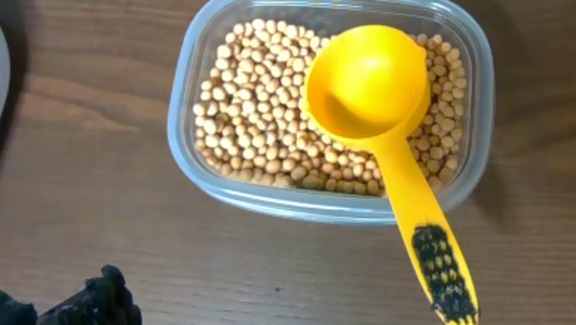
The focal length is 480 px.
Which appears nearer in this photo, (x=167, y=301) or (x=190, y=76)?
(x=190, y=76)

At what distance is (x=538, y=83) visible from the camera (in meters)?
0.283

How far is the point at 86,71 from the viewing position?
0.350 metres

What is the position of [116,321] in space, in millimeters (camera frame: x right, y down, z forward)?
(-32, 30, 99)

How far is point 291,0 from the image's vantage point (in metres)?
0.255

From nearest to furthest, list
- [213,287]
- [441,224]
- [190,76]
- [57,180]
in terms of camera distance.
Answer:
[441,224] → [190,76] → [213,287] → [57,180]

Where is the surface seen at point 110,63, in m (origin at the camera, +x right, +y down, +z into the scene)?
(-0.120, -0.069, 0.347)

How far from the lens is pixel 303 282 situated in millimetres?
296

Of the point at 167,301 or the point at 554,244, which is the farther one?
the point at 167,301

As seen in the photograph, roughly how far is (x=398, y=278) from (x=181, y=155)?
14.3 cm

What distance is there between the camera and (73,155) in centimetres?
34.1

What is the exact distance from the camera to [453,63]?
0.780 feet

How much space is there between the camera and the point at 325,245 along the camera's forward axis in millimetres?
296

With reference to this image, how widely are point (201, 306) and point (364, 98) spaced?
160 millimetres

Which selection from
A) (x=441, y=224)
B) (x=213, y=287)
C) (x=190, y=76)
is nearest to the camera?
(x=441, y=224)

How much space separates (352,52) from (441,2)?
5.3 centimetres

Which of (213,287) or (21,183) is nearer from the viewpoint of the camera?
(213,287)

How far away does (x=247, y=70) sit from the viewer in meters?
0.267

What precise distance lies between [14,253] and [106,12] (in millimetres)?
170

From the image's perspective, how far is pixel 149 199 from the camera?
0.325 metres

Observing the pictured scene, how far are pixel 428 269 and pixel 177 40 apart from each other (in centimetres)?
23.2

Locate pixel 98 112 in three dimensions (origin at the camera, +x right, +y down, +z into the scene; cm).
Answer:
(-12.5, -3.5, 34.3)

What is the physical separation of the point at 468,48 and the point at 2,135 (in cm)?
31.0
